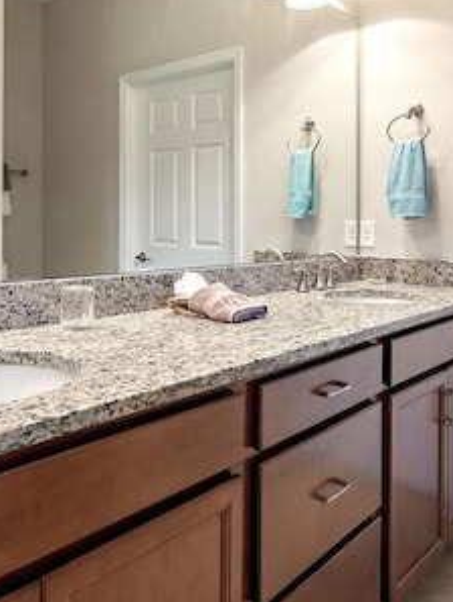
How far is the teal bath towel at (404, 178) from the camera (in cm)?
223.0
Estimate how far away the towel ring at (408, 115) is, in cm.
231.1
